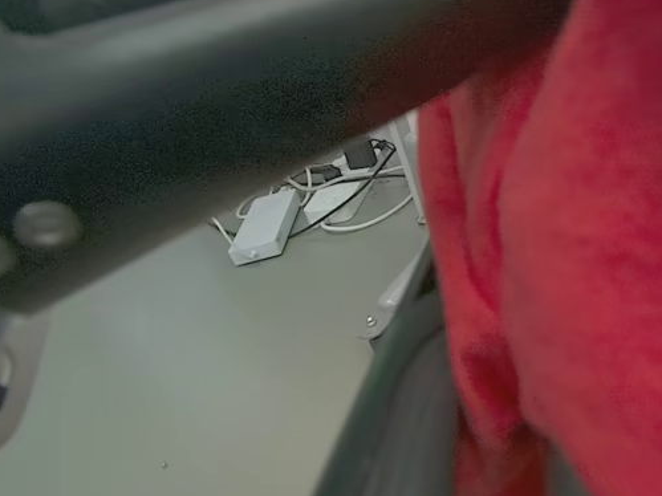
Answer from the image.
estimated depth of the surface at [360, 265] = 113 centimetres
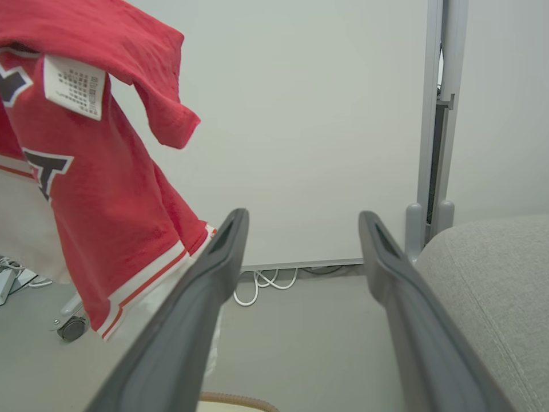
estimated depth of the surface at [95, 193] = 17 centimetres
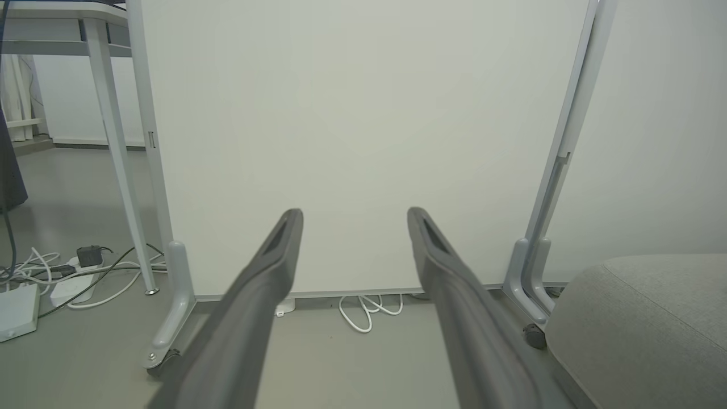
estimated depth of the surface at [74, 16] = 58 centimetres
